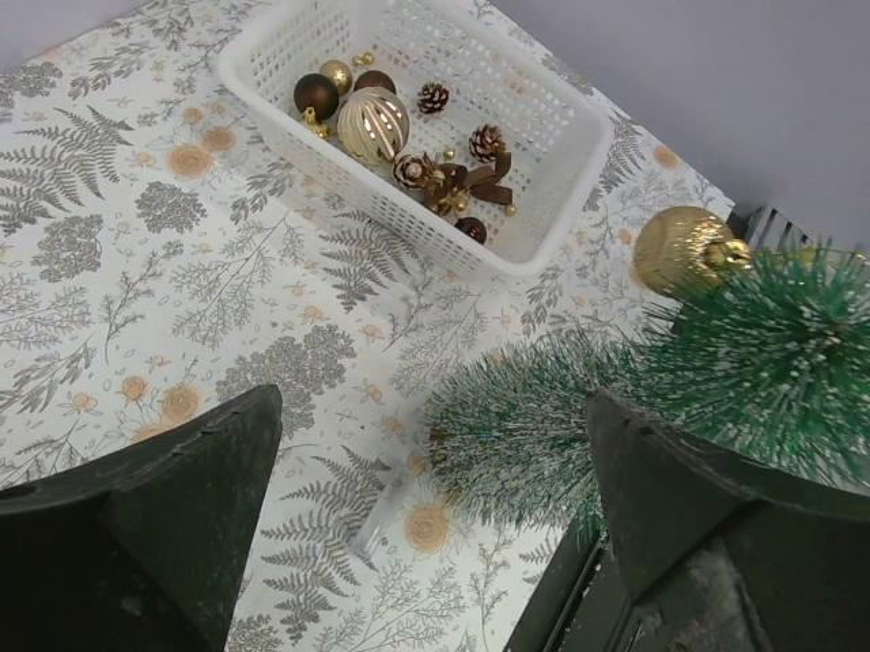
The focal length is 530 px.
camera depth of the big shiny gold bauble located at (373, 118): 20.8 inches
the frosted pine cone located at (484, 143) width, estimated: 1.6 inches
